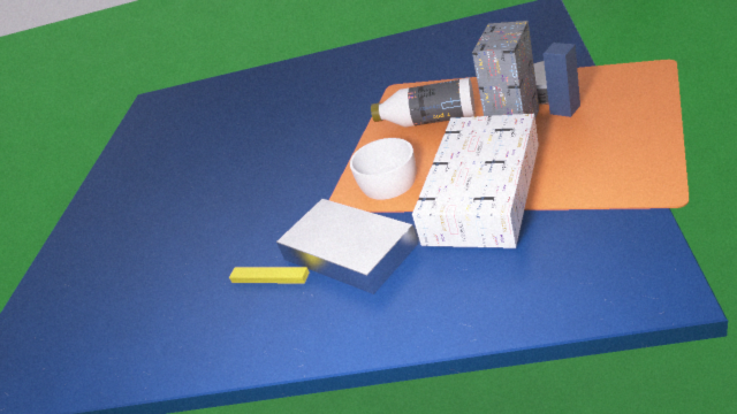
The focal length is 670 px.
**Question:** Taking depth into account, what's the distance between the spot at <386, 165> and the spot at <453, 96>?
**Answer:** ~150 mm

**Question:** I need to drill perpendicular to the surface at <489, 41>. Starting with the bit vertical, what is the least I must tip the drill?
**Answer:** ~0 deg

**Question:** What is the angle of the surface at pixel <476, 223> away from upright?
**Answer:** ~0 deg

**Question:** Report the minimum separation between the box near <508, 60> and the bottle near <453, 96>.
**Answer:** ~34 mm

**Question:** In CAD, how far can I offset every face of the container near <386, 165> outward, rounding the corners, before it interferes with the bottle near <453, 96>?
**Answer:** ~79 mm

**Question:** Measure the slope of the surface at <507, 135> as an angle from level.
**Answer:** ~0 deg

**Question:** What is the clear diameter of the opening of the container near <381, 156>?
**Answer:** ~87 mm

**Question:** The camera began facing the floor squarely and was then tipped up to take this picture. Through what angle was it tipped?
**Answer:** ~54 deg

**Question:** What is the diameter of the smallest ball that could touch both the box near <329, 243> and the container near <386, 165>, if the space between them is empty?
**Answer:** ~49 mm

